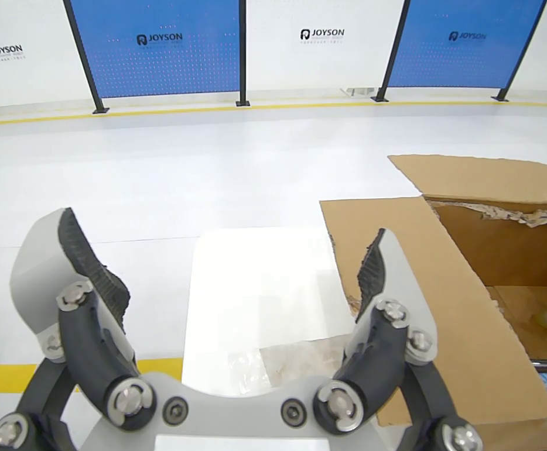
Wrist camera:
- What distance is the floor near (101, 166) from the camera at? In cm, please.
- 175.7 cm
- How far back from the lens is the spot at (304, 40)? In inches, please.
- 99.4 in
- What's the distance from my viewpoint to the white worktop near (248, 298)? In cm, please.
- 40.9 cm
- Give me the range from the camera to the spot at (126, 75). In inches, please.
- 93.3 in
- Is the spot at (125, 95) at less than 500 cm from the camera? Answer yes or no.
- yes
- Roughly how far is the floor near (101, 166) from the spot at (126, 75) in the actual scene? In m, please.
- 1.187 m
